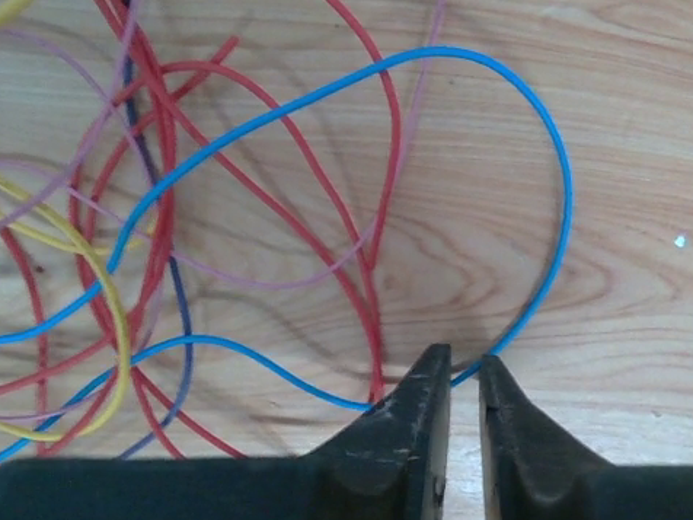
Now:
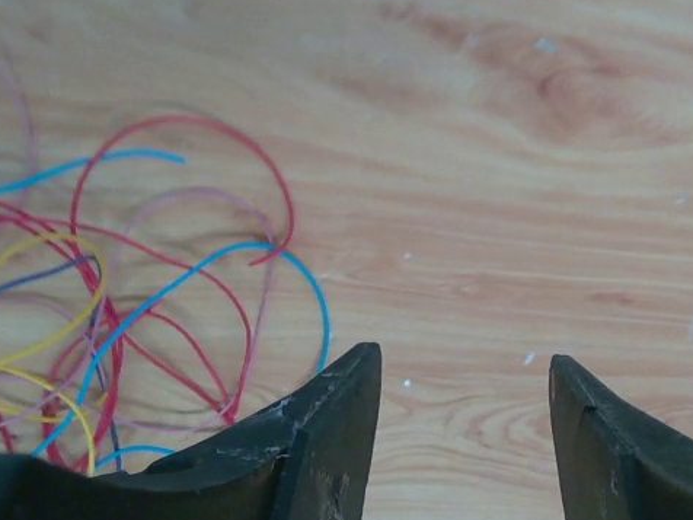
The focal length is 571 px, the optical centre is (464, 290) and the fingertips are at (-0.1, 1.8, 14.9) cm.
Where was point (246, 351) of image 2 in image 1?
[391, 158]
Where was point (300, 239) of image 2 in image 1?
out of view
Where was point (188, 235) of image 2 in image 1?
out of view
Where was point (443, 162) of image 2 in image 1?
out of view
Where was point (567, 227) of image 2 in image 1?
out of view
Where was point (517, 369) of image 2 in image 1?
out of view
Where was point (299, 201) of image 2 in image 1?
out of view
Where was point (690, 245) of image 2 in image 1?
out of view
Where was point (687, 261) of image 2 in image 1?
out of view
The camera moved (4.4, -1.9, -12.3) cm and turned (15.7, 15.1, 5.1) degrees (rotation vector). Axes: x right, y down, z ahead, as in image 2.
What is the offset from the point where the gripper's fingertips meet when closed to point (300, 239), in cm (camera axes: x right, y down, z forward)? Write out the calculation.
Same point in image 1: out of view, so can't triangulate
Estimated depth: about 25.8 cm
Right of the camera = (x - centre x) * depth / focal length = (300 - 464) * 25.8 / 571 = -7.4 cm
Down from the camera = (y - centre y) * depth / focal length = (239 - 290) * 25.8 / 571 = -2.3 cm
From the fingertips = (right, down, depth) - fingertips = (-7.4, -2.3, 25.8) - (-0.1, 1.8, 14.9) = (-7.3, -4.1, 10.9) cm
Between the fingers? no
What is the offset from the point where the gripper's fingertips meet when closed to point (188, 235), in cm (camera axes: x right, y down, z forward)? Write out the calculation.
Same point in image 1: out of view, so can't triangulate
Estimated depth: about 24.4 cm
Right of the camera = (x - centre x) * depth / focal length = (188 - 464) * 24.4 / 571 = -11.8 cm
Down from the camera = (y - centre y) * depth / focal length = (235 - 290) * 24.4 / 571 = -2.4 cm
From the fingertips = (right, down, depth) - fingertips = (-11.8, -2.4, 24.4) - (-0.1, 1.8, 14.9) = (-11.7, -4.2, 9.5) cm
Between the fingers? no
